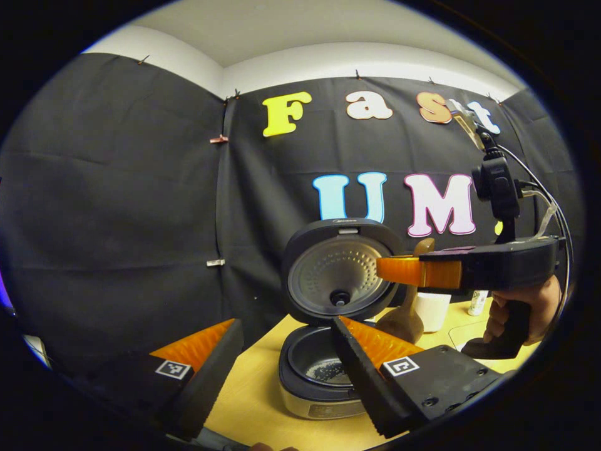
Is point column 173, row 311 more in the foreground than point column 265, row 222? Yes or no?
Yes.
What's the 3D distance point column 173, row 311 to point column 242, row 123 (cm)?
116.8 centimetres.
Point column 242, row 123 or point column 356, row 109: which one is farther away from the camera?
Point column 242, row 123.
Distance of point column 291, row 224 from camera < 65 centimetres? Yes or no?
No.
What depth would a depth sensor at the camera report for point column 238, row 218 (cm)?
99.1 centimetres.
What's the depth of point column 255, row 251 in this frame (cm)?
98.4 centimetres.
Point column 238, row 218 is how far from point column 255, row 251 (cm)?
21.2 centimetres.
